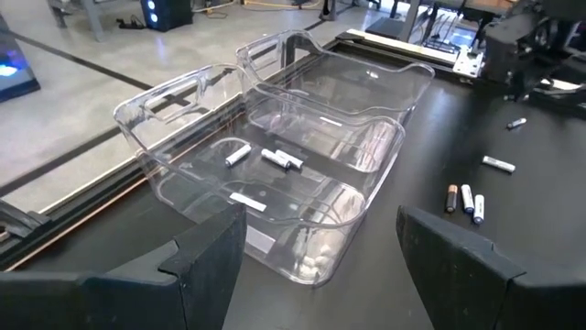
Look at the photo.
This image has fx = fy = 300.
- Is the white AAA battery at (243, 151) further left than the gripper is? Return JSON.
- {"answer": true}
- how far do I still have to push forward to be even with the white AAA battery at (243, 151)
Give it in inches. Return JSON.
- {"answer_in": 11.5}
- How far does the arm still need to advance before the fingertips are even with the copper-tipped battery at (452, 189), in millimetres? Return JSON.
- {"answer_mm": 254}
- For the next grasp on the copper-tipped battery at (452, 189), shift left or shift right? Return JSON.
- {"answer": "right"}
